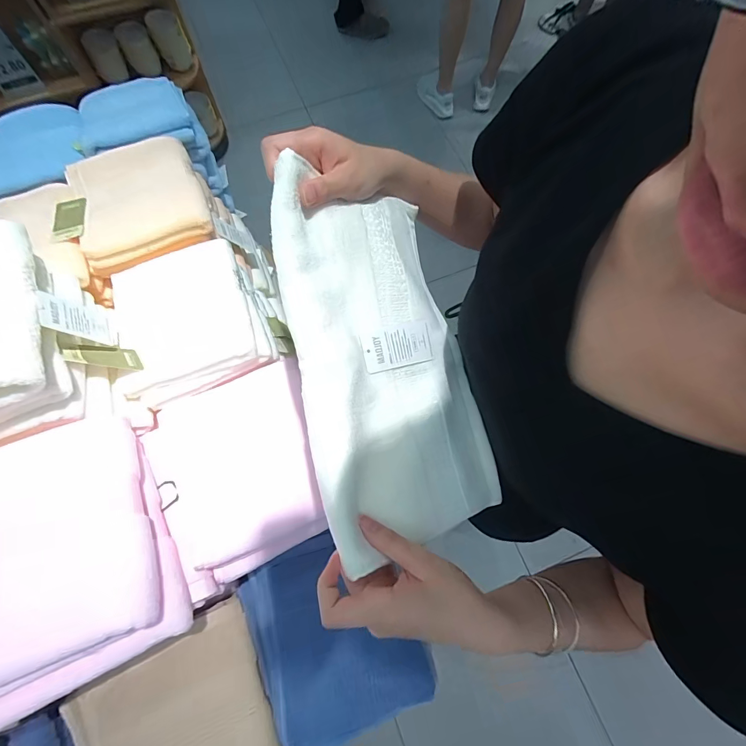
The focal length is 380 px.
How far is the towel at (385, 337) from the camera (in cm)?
34.1
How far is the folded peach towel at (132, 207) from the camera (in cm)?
52.6
